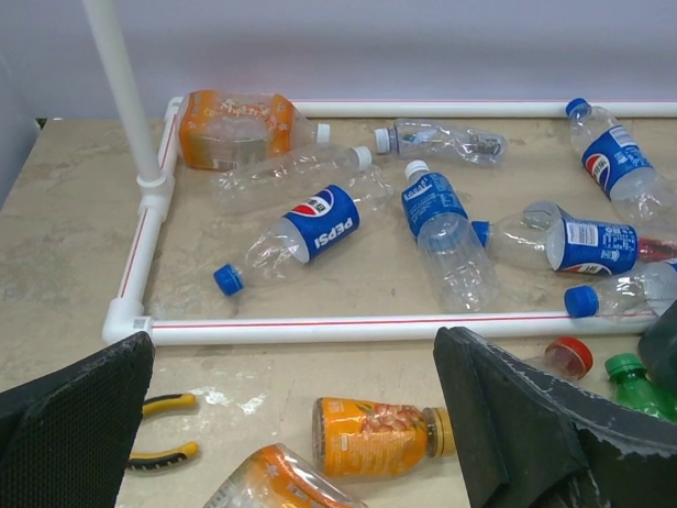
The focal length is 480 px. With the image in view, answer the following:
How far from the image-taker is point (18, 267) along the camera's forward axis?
52.3cm

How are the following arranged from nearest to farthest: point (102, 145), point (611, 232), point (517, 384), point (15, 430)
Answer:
point (15, 430) → point (517, 384) → point (611, 232) → point (102, 145)

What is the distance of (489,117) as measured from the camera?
28.90 inches

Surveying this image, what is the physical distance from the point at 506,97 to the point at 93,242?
0.623 m

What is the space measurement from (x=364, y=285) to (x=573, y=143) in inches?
16.04

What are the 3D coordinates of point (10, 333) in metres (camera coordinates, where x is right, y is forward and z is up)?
(-0.336, 0.472, -0.081)

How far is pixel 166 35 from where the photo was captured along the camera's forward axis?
24.70 inches

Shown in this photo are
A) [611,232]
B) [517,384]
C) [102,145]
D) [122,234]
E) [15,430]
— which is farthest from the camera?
[102,145]

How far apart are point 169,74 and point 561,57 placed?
56.6 cm

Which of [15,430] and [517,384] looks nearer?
[15,430]

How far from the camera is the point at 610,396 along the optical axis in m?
0.462

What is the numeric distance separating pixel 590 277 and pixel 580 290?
9.6 cm

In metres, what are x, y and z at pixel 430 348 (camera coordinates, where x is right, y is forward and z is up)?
(0.094, 0.488, -0.096)

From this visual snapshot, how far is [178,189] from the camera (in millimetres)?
612

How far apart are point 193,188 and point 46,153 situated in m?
0.226

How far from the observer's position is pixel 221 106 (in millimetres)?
620

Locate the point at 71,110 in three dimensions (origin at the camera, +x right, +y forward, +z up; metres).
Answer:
(-0.399, 0.695, 0.215)

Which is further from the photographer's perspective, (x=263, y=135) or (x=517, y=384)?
(x=263, y=135)

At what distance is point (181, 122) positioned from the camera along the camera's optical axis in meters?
0.598

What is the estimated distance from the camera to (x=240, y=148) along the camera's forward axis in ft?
1.952

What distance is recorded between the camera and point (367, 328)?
471mm

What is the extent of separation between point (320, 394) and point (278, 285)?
0.436ft

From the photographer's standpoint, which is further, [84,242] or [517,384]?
[84,242]
